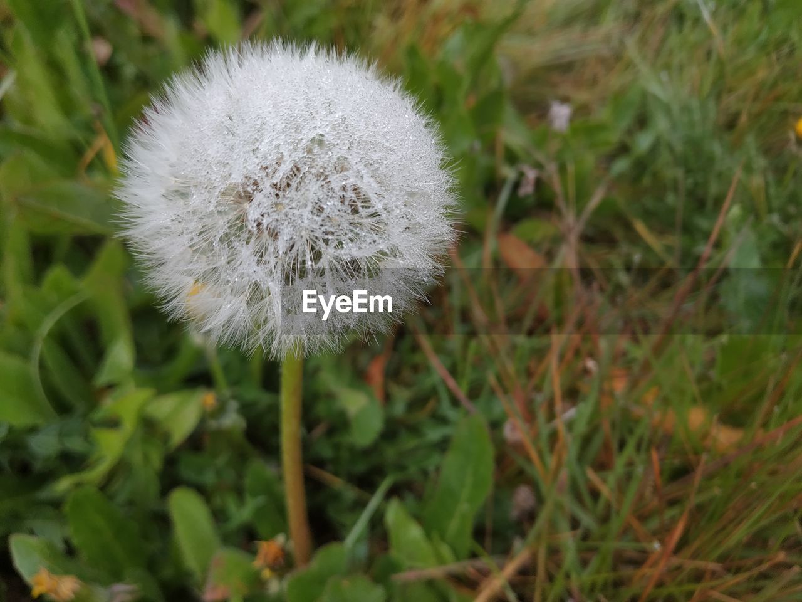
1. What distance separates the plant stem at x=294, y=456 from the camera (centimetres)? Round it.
Approximately 15 centimeters.
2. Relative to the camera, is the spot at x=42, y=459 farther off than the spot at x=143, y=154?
Yes.
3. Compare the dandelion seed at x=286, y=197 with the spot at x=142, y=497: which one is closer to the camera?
The dandelion seed at x=286, y=197.
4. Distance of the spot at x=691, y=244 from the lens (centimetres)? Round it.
Approximately 21 centimeters.
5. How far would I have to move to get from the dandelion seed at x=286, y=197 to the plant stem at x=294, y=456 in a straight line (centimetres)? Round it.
Approximately 5 centimeters.
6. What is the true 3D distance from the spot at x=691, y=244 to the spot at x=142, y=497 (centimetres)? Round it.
Approximately 14 centimeters.
